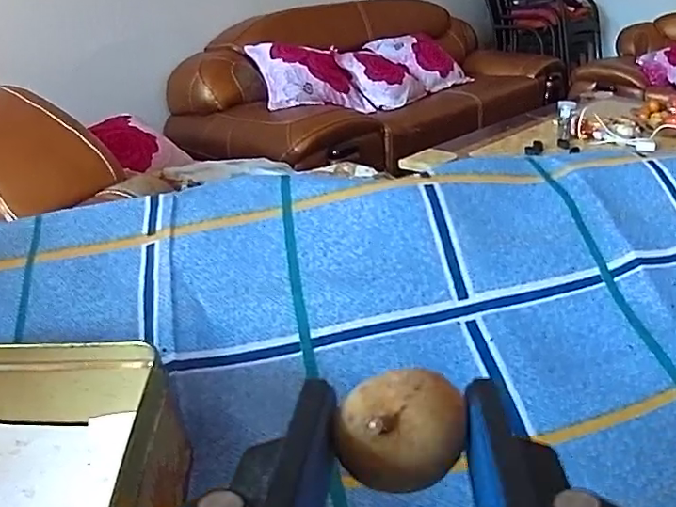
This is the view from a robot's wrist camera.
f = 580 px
### Would a gripper entering from the right border of the photo reach the gold tin seen at x=1, y=363 sooner than one entering from the left border?
No

### Because of the gold tin seen at x=1, y=363, which side of the frame is the safe lane, left or right?
Right

